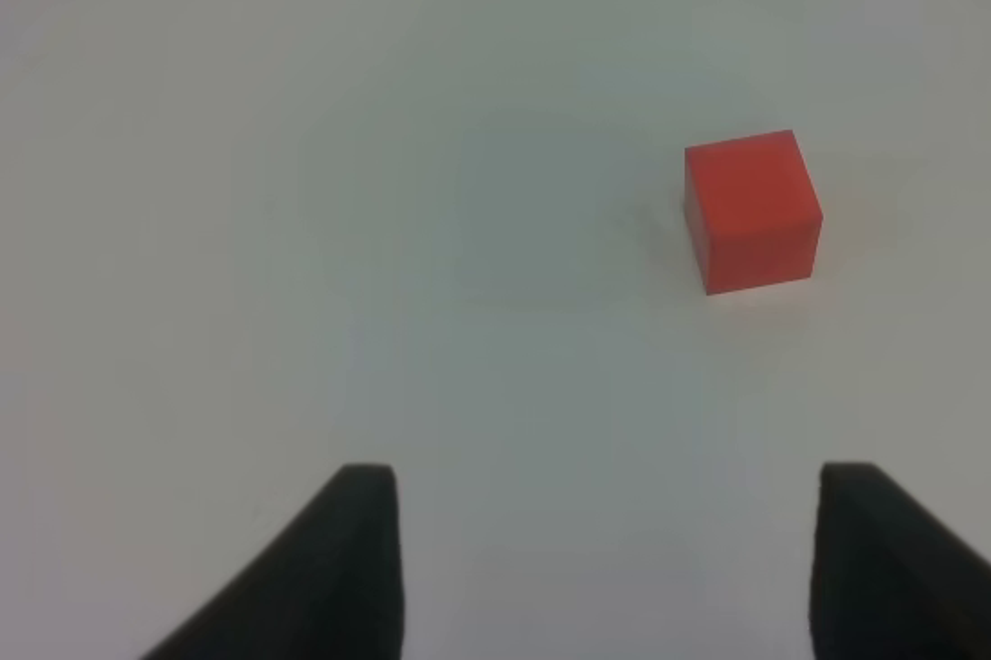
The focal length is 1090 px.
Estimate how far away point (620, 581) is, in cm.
33.4
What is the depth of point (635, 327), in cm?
38.5
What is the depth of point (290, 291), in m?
0.40
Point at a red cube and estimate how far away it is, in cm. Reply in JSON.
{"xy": [752, 210], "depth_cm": 36.3}
